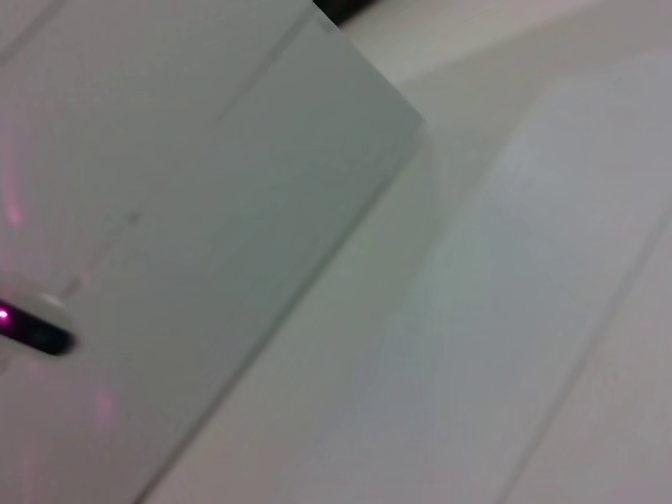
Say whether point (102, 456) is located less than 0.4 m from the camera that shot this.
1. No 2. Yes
1.

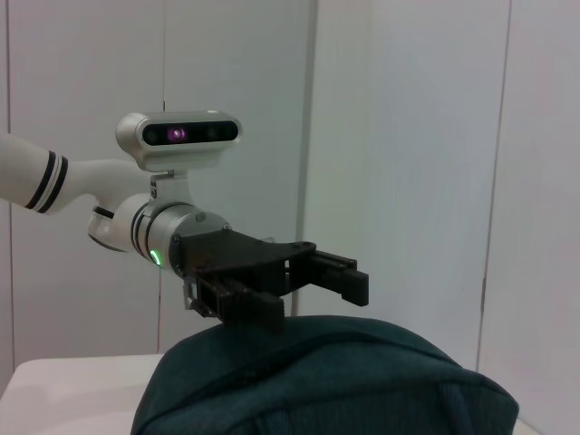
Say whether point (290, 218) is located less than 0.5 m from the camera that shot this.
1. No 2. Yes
1.

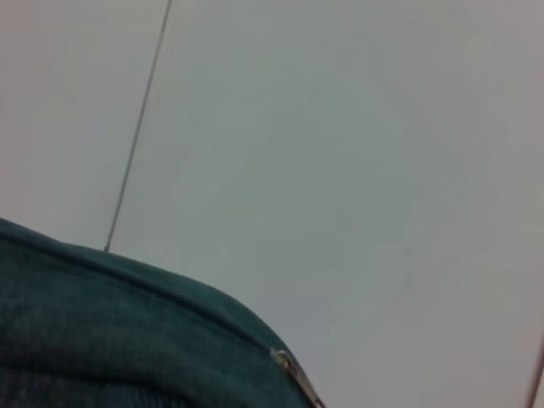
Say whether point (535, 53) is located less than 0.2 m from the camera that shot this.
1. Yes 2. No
2.

